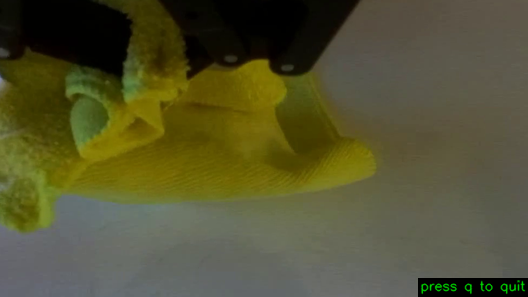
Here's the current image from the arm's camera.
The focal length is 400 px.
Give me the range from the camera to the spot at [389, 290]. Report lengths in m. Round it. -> 0.22
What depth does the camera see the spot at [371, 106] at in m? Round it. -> 0.29
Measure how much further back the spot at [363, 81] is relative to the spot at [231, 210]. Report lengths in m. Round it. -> 0.06
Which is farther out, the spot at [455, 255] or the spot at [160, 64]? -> spot at [455, 255]
